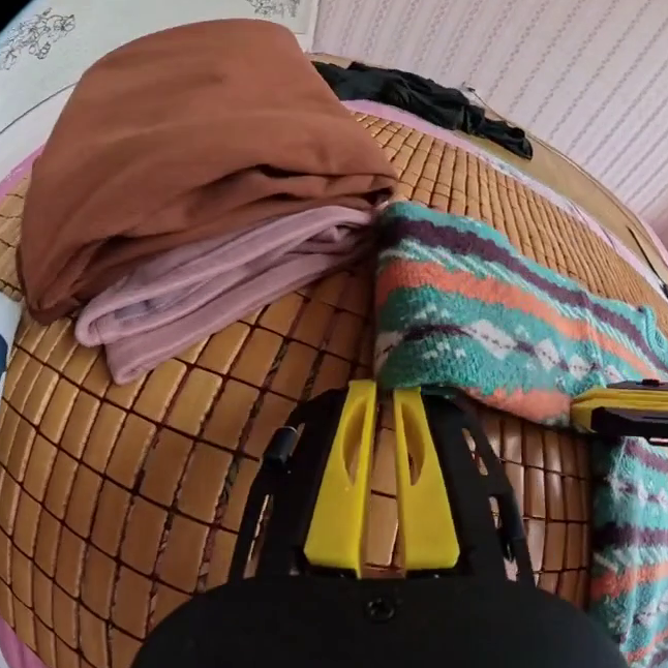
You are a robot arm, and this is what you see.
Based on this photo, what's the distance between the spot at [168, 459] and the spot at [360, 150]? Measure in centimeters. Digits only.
24.6
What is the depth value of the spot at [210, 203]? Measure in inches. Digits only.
6.4
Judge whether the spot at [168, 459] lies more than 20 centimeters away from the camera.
nope
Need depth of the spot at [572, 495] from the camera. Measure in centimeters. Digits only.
17.0
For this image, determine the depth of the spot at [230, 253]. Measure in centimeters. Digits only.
19.3
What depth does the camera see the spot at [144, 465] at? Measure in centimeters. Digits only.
15.0
